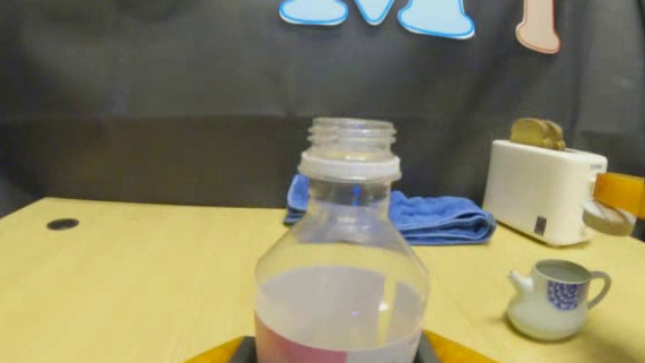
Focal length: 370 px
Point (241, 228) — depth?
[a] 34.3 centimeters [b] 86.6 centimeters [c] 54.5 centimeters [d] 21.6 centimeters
c

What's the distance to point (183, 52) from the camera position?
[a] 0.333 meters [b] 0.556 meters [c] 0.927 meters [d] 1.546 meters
b

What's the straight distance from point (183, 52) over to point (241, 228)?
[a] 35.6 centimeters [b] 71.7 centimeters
a

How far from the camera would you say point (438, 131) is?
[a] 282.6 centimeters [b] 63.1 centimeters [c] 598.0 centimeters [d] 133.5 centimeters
b

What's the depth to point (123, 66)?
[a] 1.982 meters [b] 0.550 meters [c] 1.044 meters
b

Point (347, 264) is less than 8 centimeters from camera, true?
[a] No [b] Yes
a

